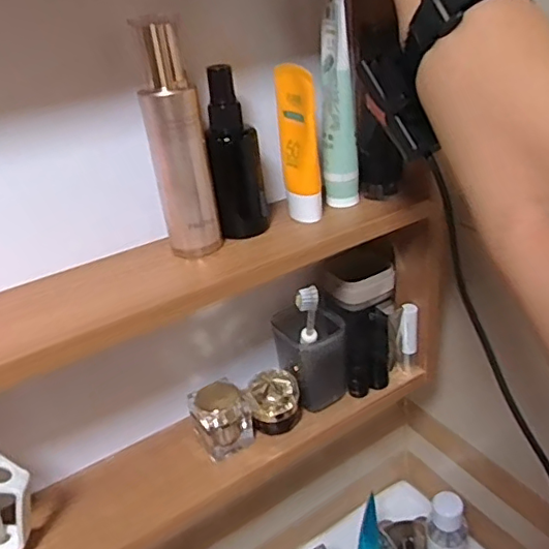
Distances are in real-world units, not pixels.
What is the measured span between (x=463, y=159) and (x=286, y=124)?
8.95 inches

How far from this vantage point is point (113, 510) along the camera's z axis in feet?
1.639

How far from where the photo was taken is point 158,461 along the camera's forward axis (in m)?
0.540

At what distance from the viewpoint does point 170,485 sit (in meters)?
0.525

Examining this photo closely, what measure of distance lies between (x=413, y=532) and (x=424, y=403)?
191mm

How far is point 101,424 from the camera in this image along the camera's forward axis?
55.8 centimetres

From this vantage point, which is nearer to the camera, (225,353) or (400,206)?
(400,206)

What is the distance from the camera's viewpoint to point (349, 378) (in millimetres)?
583

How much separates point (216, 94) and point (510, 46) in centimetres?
24.3

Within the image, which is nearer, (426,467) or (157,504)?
(157,504)

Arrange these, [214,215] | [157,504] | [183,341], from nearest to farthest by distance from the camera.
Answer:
[214,215] → [157,504] → [183,341]

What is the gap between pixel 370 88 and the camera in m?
0.353

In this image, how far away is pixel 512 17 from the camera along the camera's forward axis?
0.268 m

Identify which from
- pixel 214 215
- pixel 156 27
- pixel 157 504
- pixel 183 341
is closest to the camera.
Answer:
pixel 156 27

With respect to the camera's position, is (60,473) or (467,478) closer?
(60,473)

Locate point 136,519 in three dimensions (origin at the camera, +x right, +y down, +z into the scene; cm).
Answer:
(-11.7, 21.0, 50.3)

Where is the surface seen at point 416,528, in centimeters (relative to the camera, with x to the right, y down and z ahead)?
(20.1, 36.0, 80.5)

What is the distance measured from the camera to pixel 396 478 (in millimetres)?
881

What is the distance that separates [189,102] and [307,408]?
316 mm

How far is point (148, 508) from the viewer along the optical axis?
20.07 inches

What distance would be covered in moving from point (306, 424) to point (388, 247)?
0.200m

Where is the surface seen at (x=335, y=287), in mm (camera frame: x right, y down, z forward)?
(63, 14, 589)

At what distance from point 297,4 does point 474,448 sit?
57.1cm
